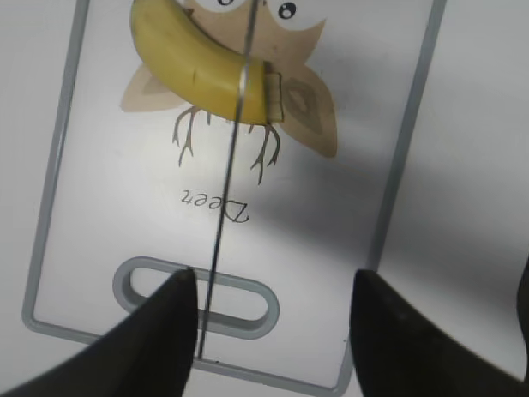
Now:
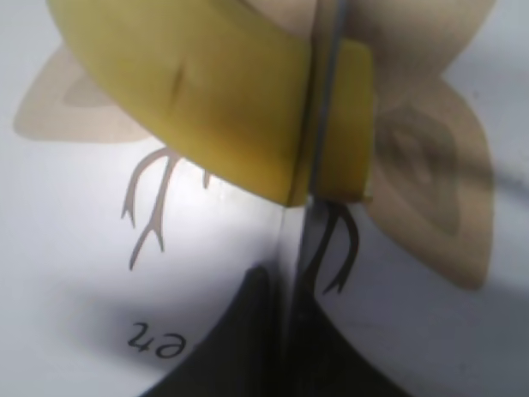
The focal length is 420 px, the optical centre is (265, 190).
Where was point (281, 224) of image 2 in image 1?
[245, 138]
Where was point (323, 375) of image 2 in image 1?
on the gripper
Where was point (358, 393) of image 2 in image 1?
on the gripper
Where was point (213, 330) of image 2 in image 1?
on the gripper
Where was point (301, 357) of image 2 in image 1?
on the gripper
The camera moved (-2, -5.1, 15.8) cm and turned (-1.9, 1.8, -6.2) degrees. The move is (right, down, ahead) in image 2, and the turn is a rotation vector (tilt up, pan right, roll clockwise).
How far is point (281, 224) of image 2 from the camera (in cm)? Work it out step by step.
Match in image 1: (245, 138)
Lens distortion: small
Without the rotation = (245, 138) rotated by (1.9, -1.8, 6.2) degrees = (238, 121)
Disparity in y = 121 - 224 = -103 px
Pixels from centre = 121 - 190 = -69 px
Depth = (focal length · move down - pixels from centre · move ahead) / disparity = (420 · (-5.1) - (-69) · 15.8) / (-103) = (-2142 - (-1090.2)) / (-103) = -1051.8 / (-103) = 10.2 cm
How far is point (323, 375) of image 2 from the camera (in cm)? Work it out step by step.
Match in image 1: it moves with the camera, so can't triangulate
Depth ≈ 7.0 cm
